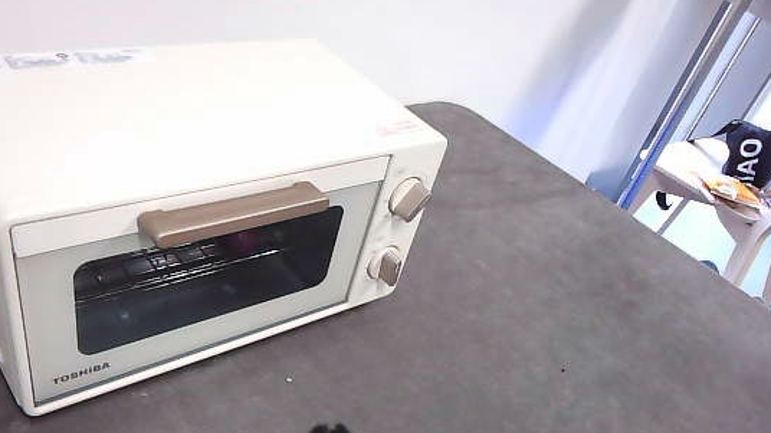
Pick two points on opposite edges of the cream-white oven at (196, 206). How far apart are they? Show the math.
Physical size ~ 26.5 cm
Endpoints: (168, 47), (222, 352)
Apparent size = sqrt((222 - 168)**2 + (352 - 47)**2) = 310 px
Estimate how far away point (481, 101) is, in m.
1.224
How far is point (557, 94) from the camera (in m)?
1.368
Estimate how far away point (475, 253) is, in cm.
80.5
